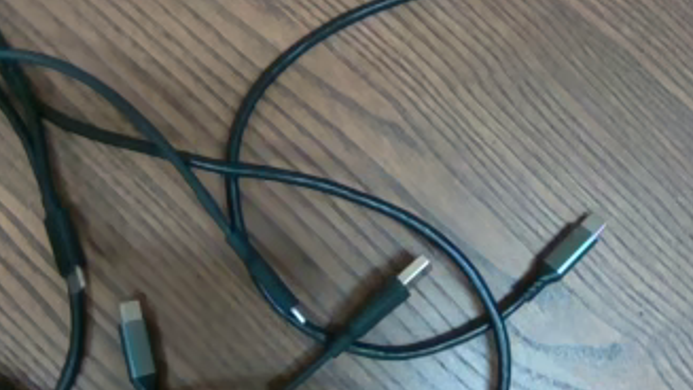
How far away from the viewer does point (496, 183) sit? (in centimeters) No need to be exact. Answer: approximately 27 cm
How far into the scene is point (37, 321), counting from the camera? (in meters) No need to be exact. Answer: approximately 0.25 m
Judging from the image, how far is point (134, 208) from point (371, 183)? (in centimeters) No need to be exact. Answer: approximately 9 cm
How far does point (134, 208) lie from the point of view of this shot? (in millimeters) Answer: approximately 259 mm
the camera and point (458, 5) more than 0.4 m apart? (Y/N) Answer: N
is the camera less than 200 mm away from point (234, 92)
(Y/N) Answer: N
